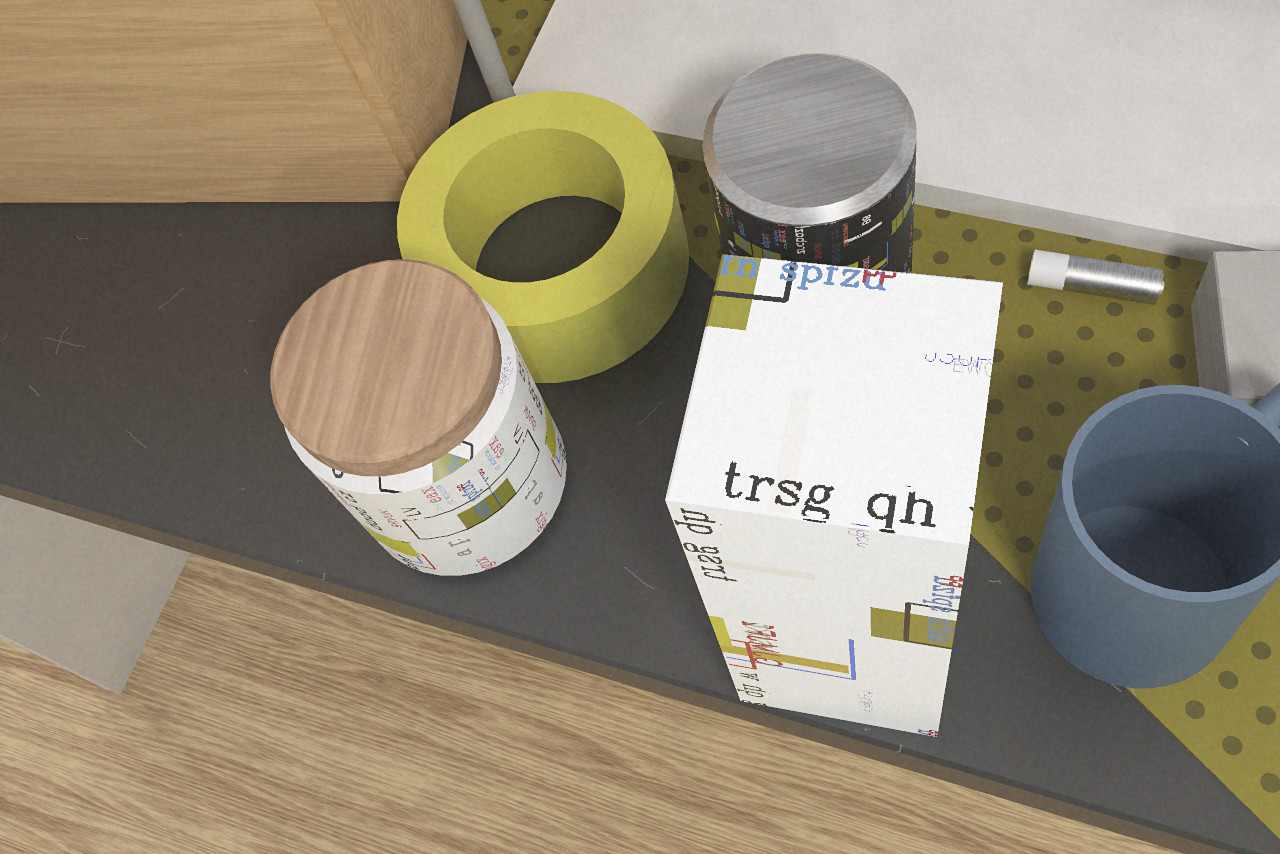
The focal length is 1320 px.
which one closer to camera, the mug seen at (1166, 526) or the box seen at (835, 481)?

the box

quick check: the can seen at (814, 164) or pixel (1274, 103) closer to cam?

the can seen at (814, 164)

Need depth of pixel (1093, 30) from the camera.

approx. 22.5 inches

